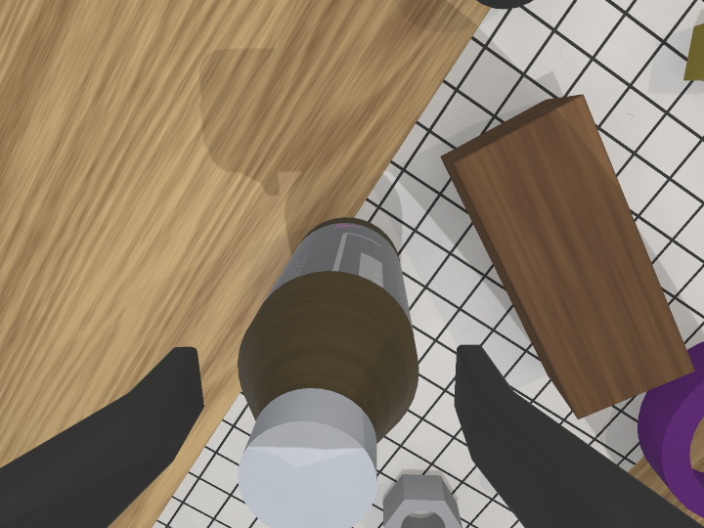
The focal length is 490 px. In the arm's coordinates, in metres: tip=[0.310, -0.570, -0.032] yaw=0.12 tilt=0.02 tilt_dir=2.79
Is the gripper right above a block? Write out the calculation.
Block: pixel (570, 254)
Going straight down, the gripper lands at: (338, 315)
Offset right in the picture ≈ 0.094 m
Offset up in the picture ≈ 0.006 m
Picture right, in the arm's axes = (cos(yaw), sin(yaw)) = (cos(0.12), sin(0.12)) = (0.993, 0.120)
Picture up, in the arm's axes = (-sin(yaw), cos(yaw)) = (-0.120, 0.993)
Move = offset right × picture right + offset up × picture up = 0.094 × (0.993, 0.120) + 0.006 × (-0.120, 0.993) = (0.093, 0.017) m
Target = tip + move = (0.310, -0.570) + (0.093, 0.017) = (0.403, -0.553) m
Distance to move = √(0.093² + 0.017²) = 0.095 m
Lined up (within 0.02 m)? 0.095 ≥ 0.02, so no
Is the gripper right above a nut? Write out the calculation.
Nut: pixel (420, 498)
Going straight down, the gripper lands at: (338, 315)
Offset right in the picture ≈ 0.037 m
Offset up in the picture ≈ -0.139 m
Picture right, in the arm's axes = (cos(yaw), sin(yaw)) = (cos(0.12), sin(0.12)) = (0.993, 0.120)
Picture up, in the arm's axes = (-sin(yaw), cos(yaw)) = (-0.120, 0.993)
Move = offset right × picture right + offset up × picture up = 0.037 × (0.993, 0.120) + (-0.139) × (-0.120, 0.993) = (0.053, -0.134) m
Target = tip + move = (0.310, -0.570) + (0.053, -0.134) = (0.363, -0.704) m
Distance to move = √(0.053² + (-0.134)²) = 0.144 m
Lined up (within 0.02 m)? 0.144 ≥ 0.02, so no
